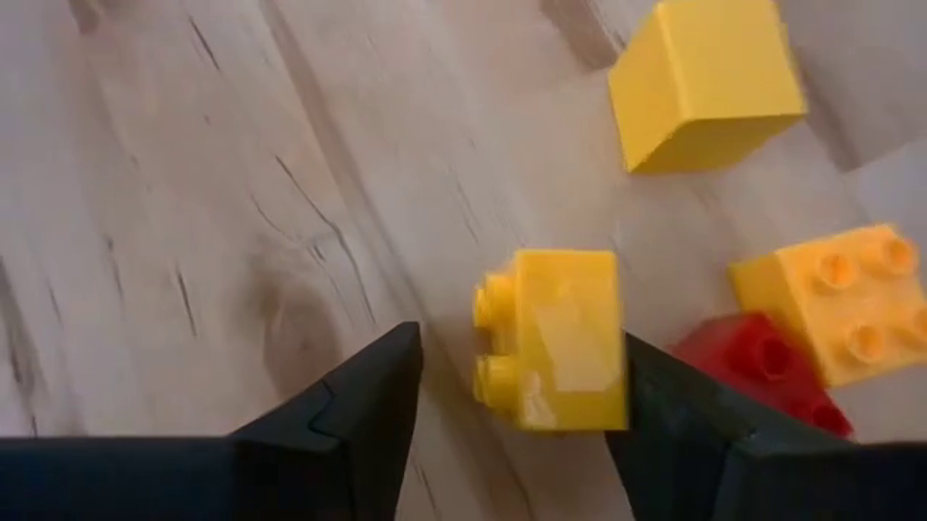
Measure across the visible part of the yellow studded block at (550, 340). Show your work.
Real size: about 3.0 cm
Edges: (550, 251), (550, 430)
Size in the image = 430 - 251 = 179 px
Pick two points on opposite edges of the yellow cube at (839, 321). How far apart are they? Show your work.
Real size: about 3.0 cm
Edges: (818, 240), (854, 379)
Size in the image = sqrt((854 - 818)^2 + (379 - 240)^2) = 144 px
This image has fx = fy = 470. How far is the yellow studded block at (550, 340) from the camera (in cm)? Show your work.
Distance = focal length * real size / size in the image = 470 * 3.0 / 179 = 7.9 cm
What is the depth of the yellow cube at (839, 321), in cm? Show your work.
Distance = focal length * real size / size in the image = 470 * 3.0 / 144 = 9.8 cm
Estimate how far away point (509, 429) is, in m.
0.107
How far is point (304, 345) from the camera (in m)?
0.106
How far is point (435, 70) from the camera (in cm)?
12.5
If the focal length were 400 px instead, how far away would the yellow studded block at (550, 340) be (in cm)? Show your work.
Distance = focal length * real size / size in the image = 400 * 3.0 / 179 = 6.7 cm
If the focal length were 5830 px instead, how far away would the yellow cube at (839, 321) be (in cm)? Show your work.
Distance = focal length * real size / size in the image = 5830 * 3.0 / 144 = 121.5 cm
